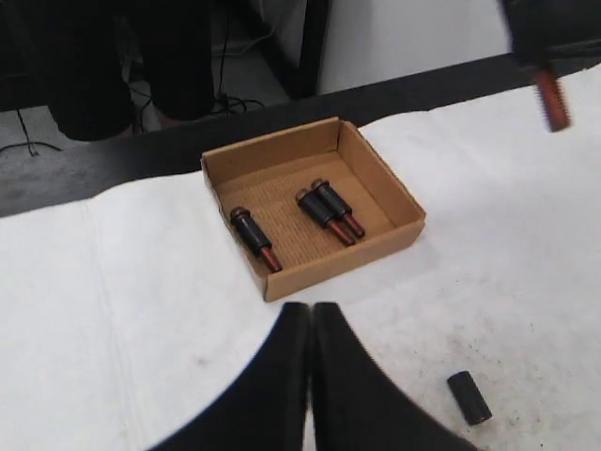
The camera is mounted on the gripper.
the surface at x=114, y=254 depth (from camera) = 15.8in
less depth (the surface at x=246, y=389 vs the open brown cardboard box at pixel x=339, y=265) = the surface at x=246, y=389
